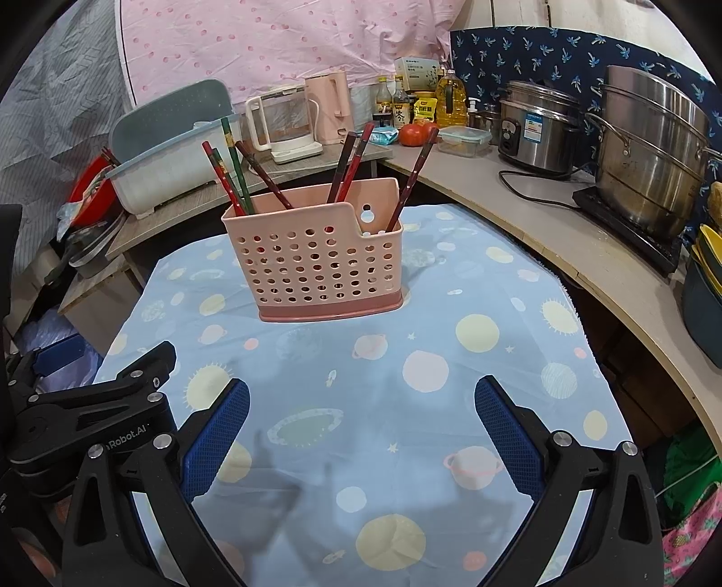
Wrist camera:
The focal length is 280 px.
(1) Check whether the distance from the camera to the spot at pixel <460, 501> exceeds 300 millimeters. Reply YES or NO.
Solution: NO.
(2) Which lies at a shorter distance from the camera: the spot at pixel <182, 259> or the spot at pixel <355, 369>?
Solution: I'd say the spot at pixel <355, 369>.
(3) Estimate how far from the lens the spot at pixel <160, 137> is. (in mm)
Solution: About 617 millimeters from the camera.
(4) From the viewpoint of this shot, is the spot at pixel <221, 130> under 250 millimeters away? Reply YES or NO.
Solution: NO.
(5) What's the distance from my viewpoint to the spot at pixel <293, 230>, in mm?
Solution: That's 265 millimeters.
(6) How far would I have to move to get from the spot at pixel <522, 125> to the spot at pixel <221, 130> in a straight line, in mm?
Solution: Straight line: 782 millimeters.
(7) For this image, determine the depth of the spot at pixel <522, 125>. (in mm)
Solution: About 540 millimeters.
